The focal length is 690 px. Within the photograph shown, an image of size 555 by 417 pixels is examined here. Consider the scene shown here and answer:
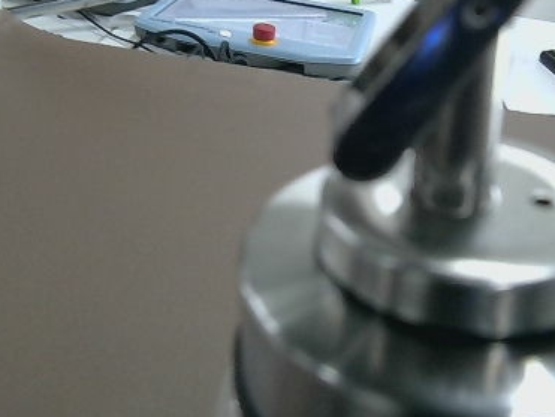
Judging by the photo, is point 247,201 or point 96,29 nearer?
point 247,201

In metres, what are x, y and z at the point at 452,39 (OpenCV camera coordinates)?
(0.032, -0.031, 0.123)

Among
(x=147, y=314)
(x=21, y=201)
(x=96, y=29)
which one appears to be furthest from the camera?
(x=96, y=29)

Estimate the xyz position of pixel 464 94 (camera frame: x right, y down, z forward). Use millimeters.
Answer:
(36, -22, 131)

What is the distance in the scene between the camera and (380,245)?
13.6 cm

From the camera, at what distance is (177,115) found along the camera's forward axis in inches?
20.21

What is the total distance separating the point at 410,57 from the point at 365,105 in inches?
0.50

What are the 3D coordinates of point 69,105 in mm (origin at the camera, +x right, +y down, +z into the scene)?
(-149, -75, 510)

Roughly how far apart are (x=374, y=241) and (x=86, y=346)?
216mm

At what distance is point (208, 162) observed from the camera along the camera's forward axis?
0.462 m

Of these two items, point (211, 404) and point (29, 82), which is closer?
point (211, 404)

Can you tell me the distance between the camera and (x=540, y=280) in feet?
0.413

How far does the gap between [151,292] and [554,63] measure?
809 mm

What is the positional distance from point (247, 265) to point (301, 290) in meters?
0.015

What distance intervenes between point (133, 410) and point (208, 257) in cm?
10.4

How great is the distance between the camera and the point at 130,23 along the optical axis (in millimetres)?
924

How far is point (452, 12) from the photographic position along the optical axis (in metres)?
0.122

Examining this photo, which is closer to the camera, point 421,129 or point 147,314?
point 421,129

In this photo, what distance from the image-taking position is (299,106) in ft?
1.795

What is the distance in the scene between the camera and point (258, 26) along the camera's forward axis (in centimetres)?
84.7

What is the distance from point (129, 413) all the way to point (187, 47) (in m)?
0.639

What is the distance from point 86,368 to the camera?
0.309 metres

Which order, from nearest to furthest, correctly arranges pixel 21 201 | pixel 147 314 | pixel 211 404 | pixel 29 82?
pixel 211 404 < pixel 147 314 < pixel 21 201 < pixel 29 82
